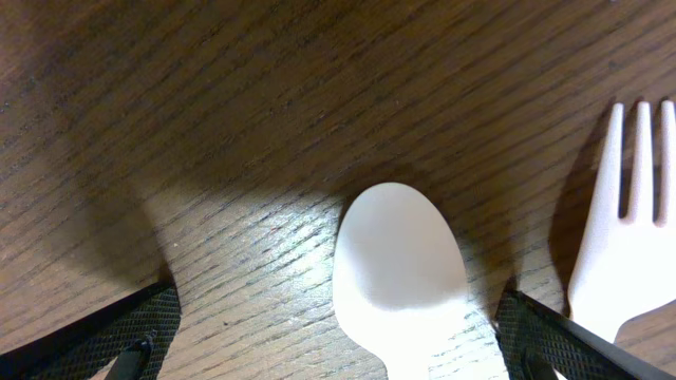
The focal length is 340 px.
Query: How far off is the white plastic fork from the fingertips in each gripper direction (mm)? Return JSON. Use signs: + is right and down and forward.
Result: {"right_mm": 70, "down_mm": -17, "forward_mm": -6}
